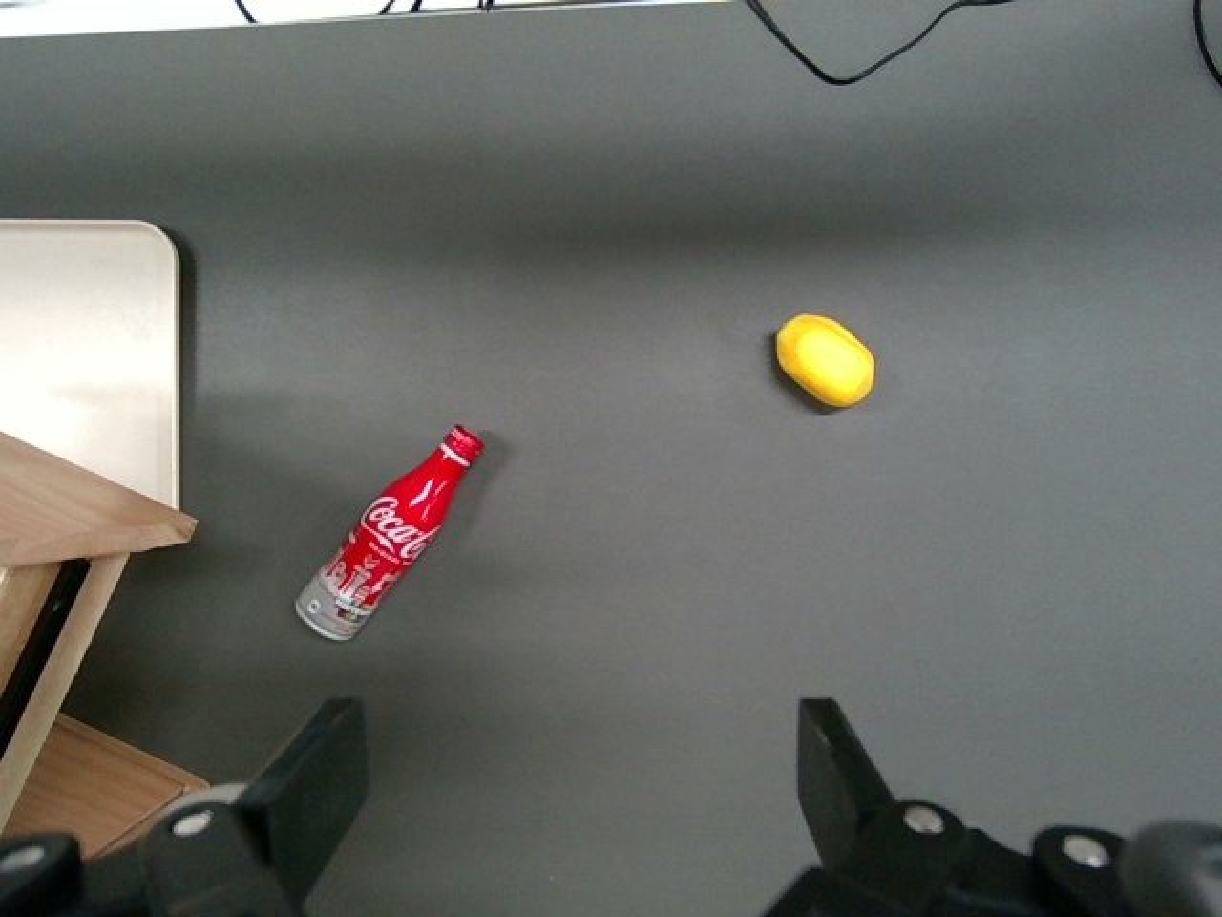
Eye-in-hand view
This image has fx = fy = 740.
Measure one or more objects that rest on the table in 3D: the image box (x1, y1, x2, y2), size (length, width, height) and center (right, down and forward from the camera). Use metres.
- yellow lemon: [775, 313, 874, 407]; [0.080, 0.054, 0.043]; [0.165, -0.076, 0.573] m

